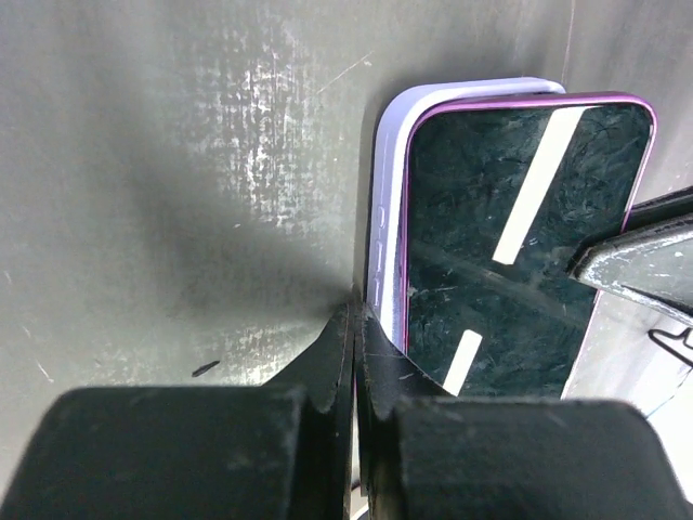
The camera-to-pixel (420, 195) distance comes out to 5.0 inches.
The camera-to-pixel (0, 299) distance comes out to 3.5 inches.
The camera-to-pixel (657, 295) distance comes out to 5.4 inches.
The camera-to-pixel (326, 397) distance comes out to 2.8 inches.
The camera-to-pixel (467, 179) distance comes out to 5.0 inches.
